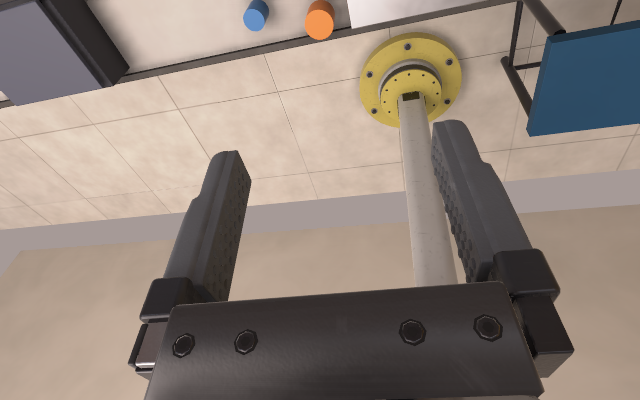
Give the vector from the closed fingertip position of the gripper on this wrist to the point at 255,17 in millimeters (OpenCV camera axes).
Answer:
(-94, -234, 353)

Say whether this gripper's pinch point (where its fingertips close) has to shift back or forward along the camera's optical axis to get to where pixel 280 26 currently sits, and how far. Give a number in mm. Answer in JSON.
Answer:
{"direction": "forward", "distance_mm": 393}

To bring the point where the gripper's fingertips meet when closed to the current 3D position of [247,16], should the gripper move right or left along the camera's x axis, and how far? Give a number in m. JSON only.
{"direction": "left", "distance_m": 0.105}

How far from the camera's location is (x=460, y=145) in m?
0.107

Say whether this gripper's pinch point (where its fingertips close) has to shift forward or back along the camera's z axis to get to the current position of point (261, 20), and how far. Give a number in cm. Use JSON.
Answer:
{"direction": "forward", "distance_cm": 35.5}

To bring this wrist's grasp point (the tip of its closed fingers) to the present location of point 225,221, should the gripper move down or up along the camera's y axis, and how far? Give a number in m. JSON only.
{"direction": "down", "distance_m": 0.024}

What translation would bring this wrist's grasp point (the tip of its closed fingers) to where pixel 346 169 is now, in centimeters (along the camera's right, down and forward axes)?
(12.1, -12.8, 153.8)

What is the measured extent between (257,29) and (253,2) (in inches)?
1.43

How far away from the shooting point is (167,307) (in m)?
0.085

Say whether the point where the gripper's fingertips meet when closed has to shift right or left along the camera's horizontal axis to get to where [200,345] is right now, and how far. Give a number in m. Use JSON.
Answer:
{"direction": "left", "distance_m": 0.029}

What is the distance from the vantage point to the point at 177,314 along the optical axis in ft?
0.244

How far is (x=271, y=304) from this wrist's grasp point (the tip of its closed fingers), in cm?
7.1

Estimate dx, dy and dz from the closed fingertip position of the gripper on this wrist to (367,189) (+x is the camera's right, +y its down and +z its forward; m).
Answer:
(0.233, -0.036, 1.629)

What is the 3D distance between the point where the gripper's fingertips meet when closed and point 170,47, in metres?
0.549

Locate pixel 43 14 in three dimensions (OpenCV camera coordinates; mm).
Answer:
(-370, -248, 468)

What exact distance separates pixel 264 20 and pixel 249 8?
0.079 ft

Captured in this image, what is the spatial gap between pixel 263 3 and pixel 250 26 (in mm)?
38

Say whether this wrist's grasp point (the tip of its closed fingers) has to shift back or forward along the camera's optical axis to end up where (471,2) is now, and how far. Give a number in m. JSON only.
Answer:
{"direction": "forward", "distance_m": 0.335}

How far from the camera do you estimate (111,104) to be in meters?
1.505

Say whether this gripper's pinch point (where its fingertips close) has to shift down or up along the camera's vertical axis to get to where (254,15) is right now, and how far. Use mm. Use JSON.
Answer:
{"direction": "up", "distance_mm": 236}
